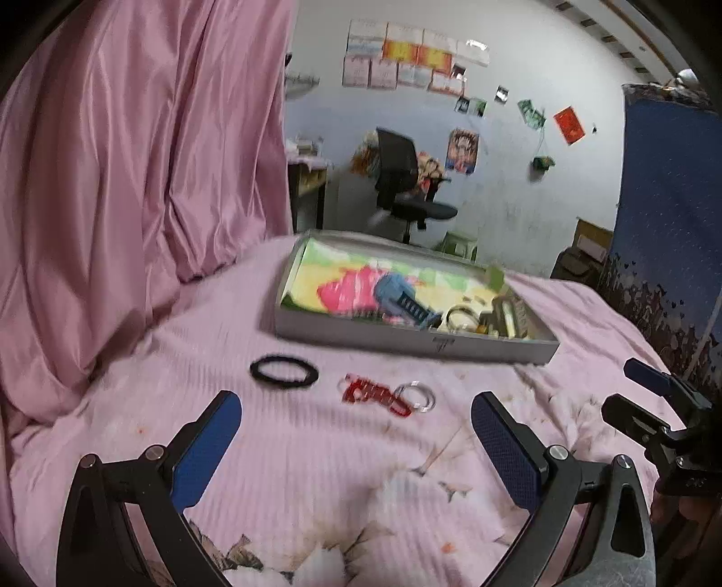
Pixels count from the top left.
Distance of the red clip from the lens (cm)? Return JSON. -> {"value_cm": 20.5}
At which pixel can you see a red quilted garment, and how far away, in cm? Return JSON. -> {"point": null, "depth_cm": null}
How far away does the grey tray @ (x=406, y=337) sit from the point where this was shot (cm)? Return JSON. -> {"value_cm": 25.4}
